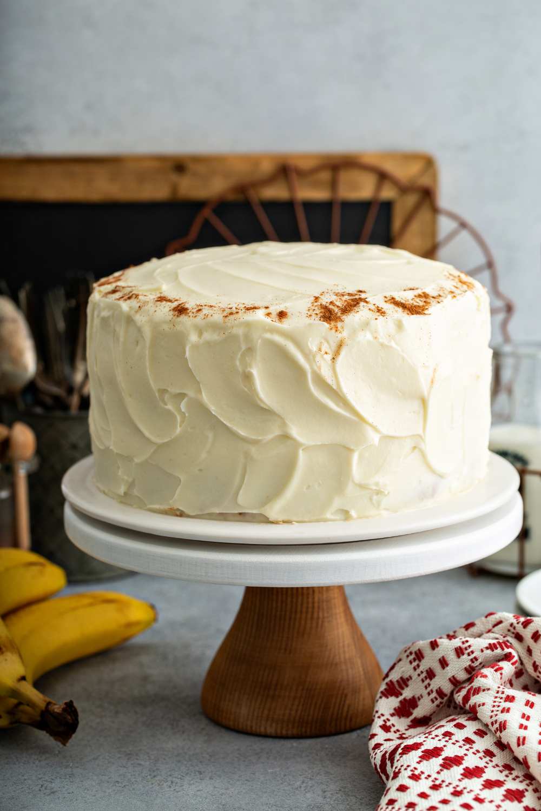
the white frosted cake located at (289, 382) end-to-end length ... 0.221 metres
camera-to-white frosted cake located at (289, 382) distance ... 0.741 metres
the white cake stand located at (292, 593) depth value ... 0.855 metres
